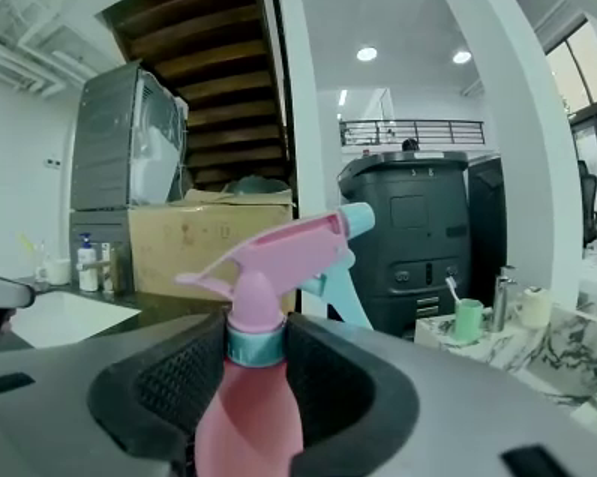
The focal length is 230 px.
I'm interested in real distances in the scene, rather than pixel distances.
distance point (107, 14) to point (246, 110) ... 1.52m
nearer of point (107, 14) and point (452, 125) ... Point (107, 14)
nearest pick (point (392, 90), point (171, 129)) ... Point (171, 129)
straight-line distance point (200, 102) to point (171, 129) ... 0.86m
